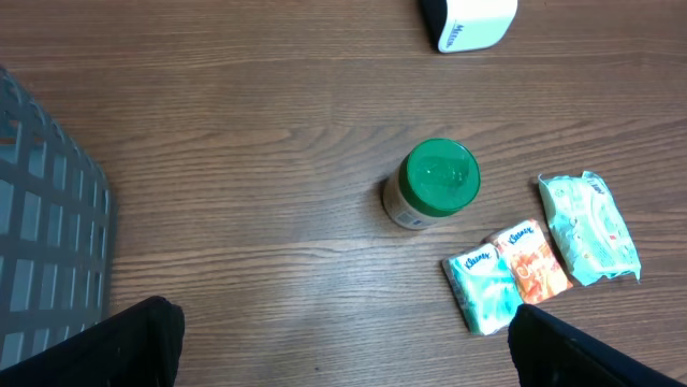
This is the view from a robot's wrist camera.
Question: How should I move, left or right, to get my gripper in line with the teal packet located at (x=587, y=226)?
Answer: right

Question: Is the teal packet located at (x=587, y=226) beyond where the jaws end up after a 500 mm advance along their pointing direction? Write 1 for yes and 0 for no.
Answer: 0

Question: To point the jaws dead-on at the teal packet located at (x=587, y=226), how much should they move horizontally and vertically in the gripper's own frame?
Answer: right by 254 mm, down by 116 mm

